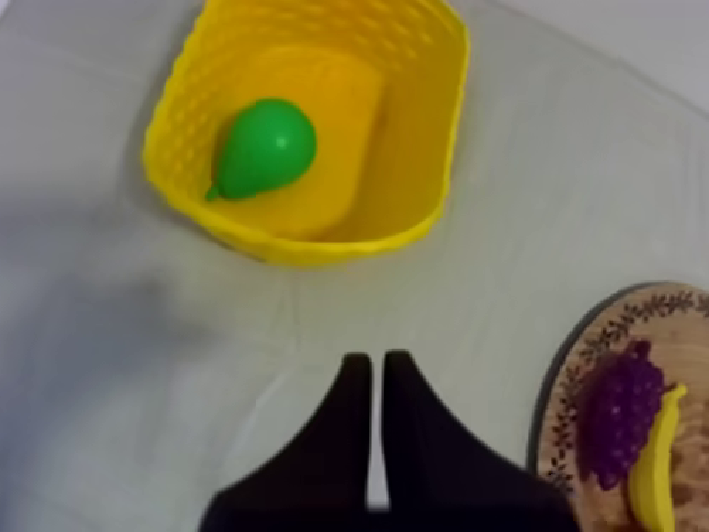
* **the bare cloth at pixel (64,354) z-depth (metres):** 0.392
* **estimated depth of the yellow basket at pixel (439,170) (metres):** 0.362
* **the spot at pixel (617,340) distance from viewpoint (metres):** 0.453
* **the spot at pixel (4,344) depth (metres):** 0.384
